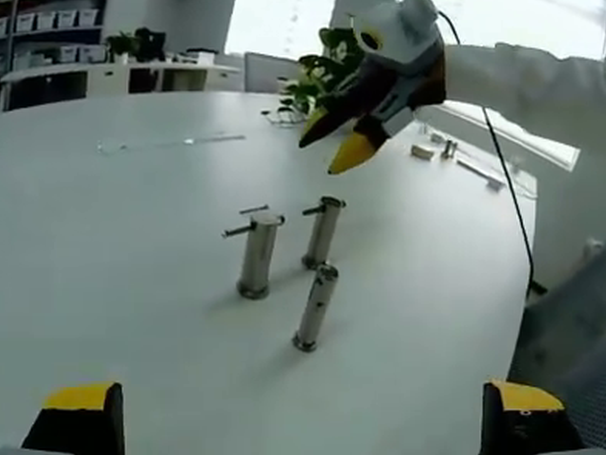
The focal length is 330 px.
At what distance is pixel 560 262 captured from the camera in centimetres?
180.0

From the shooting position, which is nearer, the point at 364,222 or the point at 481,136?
the point at 364,222

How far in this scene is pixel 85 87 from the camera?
214.2cm

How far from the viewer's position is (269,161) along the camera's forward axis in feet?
1.766

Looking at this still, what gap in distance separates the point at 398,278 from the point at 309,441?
0.198 meters

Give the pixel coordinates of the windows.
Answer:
[508,10]

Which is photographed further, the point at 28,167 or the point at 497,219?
the point at 497,219

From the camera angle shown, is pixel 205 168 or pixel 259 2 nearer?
pixel 205 168

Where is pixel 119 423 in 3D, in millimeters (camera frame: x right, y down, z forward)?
(-57, 60, 76)

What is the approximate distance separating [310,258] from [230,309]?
0.094 metres

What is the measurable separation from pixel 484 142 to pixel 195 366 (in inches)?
96.94

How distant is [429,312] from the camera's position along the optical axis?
0.276m

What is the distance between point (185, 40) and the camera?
4367mm

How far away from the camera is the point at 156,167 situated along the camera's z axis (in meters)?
0.424

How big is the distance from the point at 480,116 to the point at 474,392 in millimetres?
2406

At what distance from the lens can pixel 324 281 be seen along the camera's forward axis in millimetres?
183

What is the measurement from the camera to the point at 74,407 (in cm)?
6.7

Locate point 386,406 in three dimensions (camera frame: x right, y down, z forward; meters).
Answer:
(0.054, 0.113, 0.181)
